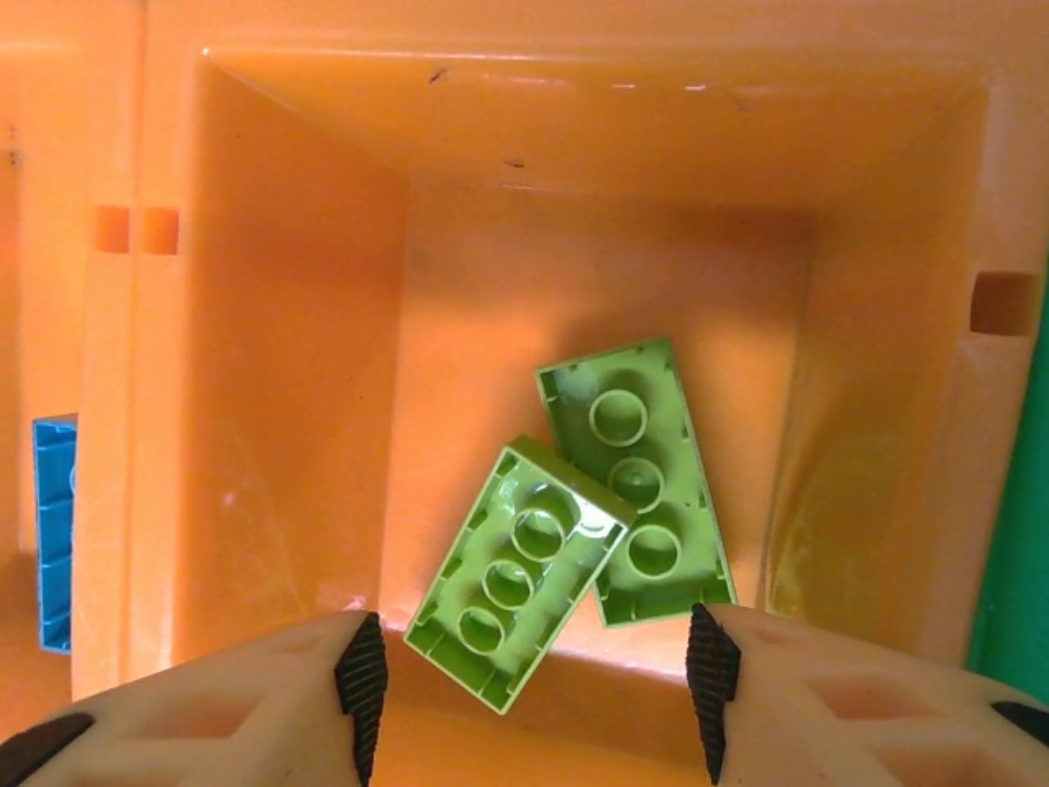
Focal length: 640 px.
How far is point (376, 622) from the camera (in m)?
0.089
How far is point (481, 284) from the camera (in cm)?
16.2
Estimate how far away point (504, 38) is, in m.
0.081
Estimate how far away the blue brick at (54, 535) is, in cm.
17.2
